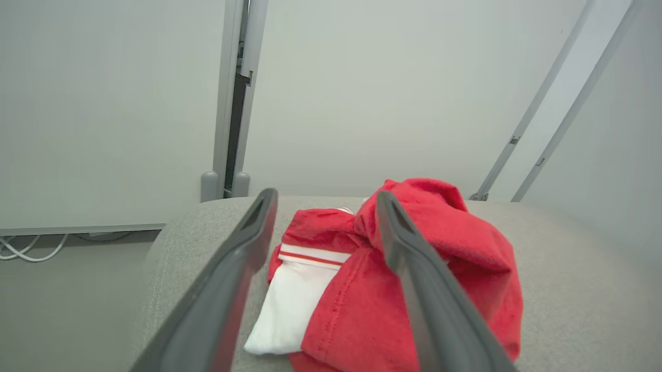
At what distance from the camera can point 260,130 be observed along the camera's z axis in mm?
641

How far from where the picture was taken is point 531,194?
1.01 metres

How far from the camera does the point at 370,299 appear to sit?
0.17 metres

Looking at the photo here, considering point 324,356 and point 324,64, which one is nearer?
point 324,356

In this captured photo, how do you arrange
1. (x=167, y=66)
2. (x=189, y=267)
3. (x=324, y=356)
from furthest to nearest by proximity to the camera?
(x=167, y=66) > (x=189, y=267) > (x=324, y=356)

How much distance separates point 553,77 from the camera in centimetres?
91.7

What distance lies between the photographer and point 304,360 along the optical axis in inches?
7.08

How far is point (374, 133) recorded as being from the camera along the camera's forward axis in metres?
0.78

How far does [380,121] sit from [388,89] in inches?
3.67

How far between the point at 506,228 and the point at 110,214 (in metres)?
0.90

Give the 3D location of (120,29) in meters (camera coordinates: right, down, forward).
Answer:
(-0.376, -0.282, 0.438)

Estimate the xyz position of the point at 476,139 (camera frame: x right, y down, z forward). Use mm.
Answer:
(586, -179, 986)

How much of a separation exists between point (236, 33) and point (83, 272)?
651mm

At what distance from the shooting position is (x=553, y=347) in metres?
0.26

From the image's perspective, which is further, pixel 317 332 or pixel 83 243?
pixel 83 243

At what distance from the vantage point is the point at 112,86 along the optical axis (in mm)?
477

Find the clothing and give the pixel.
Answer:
(465, 258)

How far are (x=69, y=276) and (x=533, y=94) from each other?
5.190 ft
